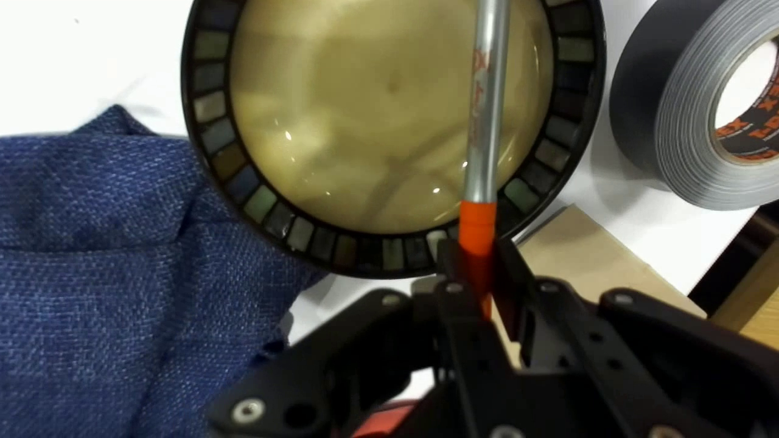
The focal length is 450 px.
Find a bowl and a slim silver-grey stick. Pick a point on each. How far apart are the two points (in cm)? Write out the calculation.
Bowl: pixel (341, 122), depth ~ 26.6 cm
Slim silver-grey stick: pixel (485, 109), depth ~ 14.8 cm
Difference in the image plane ~ 6.5 cm
Depth difference = 26.6 - 14.8 = 11.8 cm
Straight-line distance = sqrt(difference in the image plane**2 + depth difference**2) = sqrt(6.5**2 + 11.8**2) = 13.5 cm
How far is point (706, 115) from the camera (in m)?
0.262
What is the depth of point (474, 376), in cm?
8.5
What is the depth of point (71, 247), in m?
0.254
